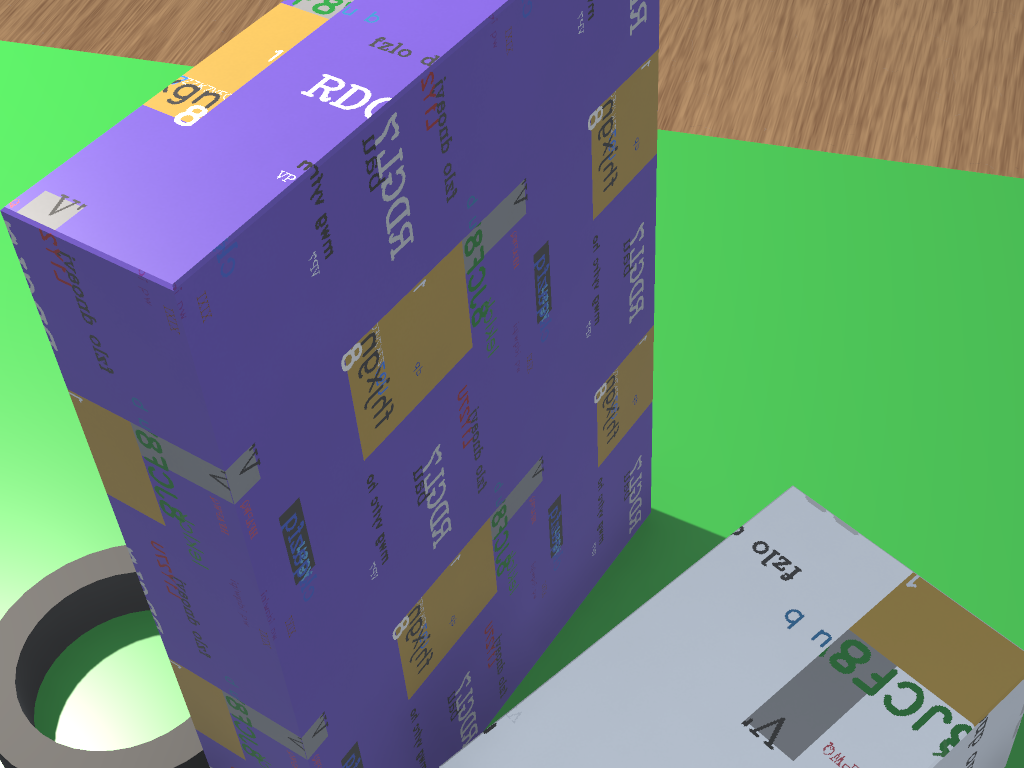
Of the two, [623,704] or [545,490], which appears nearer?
[623,704]

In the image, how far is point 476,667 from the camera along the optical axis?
1.680 feet

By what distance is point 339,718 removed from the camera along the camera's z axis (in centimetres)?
43.9

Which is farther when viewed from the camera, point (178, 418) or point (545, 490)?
point (545, 490)

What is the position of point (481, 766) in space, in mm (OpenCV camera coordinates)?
(-9, 115, 459)

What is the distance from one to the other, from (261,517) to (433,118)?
103 millimetres

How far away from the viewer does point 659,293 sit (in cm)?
69.7

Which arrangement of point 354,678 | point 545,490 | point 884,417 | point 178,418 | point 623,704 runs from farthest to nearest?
point 884,417, point 545,490, point 623,704, point 354,678, point 178,418

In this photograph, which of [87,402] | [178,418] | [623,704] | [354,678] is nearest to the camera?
[178,418]

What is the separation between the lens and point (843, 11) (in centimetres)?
208.2

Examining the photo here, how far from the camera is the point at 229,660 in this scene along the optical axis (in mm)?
417

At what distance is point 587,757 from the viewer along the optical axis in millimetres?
459

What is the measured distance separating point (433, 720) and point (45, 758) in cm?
13.4

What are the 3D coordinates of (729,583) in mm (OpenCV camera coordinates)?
(72, 66, 502)

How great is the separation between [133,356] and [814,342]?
400mm

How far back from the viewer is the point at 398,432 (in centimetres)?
40.5

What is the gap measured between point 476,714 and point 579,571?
0.068 meters

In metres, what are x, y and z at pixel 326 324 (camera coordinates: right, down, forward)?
(-0.043, -0.014, 0.356)

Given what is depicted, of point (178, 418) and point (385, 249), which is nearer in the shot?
point (178, 418)

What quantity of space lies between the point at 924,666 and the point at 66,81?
23.07 inches

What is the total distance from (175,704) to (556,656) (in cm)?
14.0

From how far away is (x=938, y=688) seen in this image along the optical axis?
0.470m

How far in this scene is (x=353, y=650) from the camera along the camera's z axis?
0.430m
